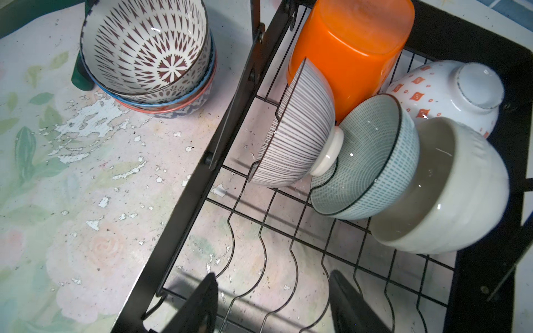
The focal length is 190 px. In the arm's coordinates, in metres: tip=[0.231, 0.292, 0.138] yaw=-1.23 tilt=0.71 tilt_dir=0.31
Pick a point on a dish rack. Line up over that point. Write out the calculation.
Dish rack: pixel (185, 202)
Where the gripper would land: (266, 248)
Gap right in the image ≈ -0.070 m
Gap up in the image ≈ 0.044 m
Image right, in the arm's axes = (cos(yaw), sin(yaw)) = (cos(-1.23), sin(-1.23)) = (0.334, -0.942)
Image up, in the arm's axes = (-sin(yaw), cos(yaw)) = (0.942, 0.334)
Move = gap right × image right + gap up × image up = -0.070 × (0.334, -0.942) + 0.044 × (0.942, 0.334) = (0.018, 0.081) m
Goal = tip + move = (0.231, 0.292) + (0.018, 0.081) = (0.249, 0.373) m
Length of the move = √(0.018² + 0.081²) = 0.083 m
Lined up before the move (within 0.02 m)? 0.083 ≥ 0.02, so no
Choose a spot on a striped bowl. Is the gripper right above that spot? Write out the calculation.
Striped bowl: pixel (297, 130)
Where the gripper would land: (266, 248)
Gap right in the image ≈ 0.020 m
Gap up in the image ≈ 0.084 m
Image right, in the arm's axes = (cos(yaw), sin(yaw)) = (cos(-1.23), sin(-1.23)) = (0.334, -0.942)
Image up, in the arm's axes = (-sin(yaw), cos(yaw)) = (0.942, 0.334)
Move = gap right × image right + gap up × image up = 0.020 × (0.334, -0.942) + 0.084 × (0.942, 0.334) = (0.086, 0.009) m
Goal = tip + move = (0.231, 0.292) + (0.086, 0.009) = (0.317, 0.301) m
Length of the move = √(0.086² + 0.009²) = 0.086 m
Lined up (within 0.02 m)? 0.086 ≥ 0.02, so no
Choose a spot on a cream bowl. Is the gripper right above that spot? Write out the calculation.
Cream bowl: pixel (441, 196)
Where the gripper would land: (266, 248)
Gap right in the image ≈ 0.114 m
Gap up in the image ≈ 0.042 m
Image right, in the arm's axes = (cos(yaw), sin(yaw)) = (cos(-1.23), sin(-1.23)) = (0.334, -0.942)
Image up, in the arm's axes = (-sin(yaw), cos(yaw)) = (0.942, 0.334)
Move = gap right × image right + gap up × image up = 0.114 × (0.334, -0.942) + 0.042 × (0.942, 0.334) = (0.078, -0.093) m
Goal = tip + move = (0.231, 0.292) + (0.078, -0.093) = (0.309, 0.199) m
Length of the move = √(0.078² + (-0.093)²) = 0.121 m
Lined up (within 0.02 m)? 0.121 ≥ 0.02, so no
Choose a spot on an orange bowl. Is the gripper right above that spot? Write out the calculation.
Orange bowl: pixel (352, 43)
Where the gripper would land: (266, 248)
Gap right in the image ≈ 0.070 m
Gap up in the image ≈ 0.163 m
Image right, in the arm's axes = (cos(yaw), sin(yaw)) = (cos(-1.23), sin(-1.23)) = (0.334, -0.942)
Image up, in the arm's axes = (-sin(yaw), cos(yaw)) = (0.942, 0.334)
Move = gap right × image right + gap up × image up = 0.070 × (0.334, -0.942) + 0.163 × (0.942, 0.334) = (0.177, -0.011) m
Goal = tip + move = (0.231, 0.292) + (0.177, -0.011) = (0.408, 0.281) m
Length of the move = √(0.177² + (-0.011)²) = 0.177 m
Lined up (within 0.02 m)? 0.177 ≥ 0.02, so no
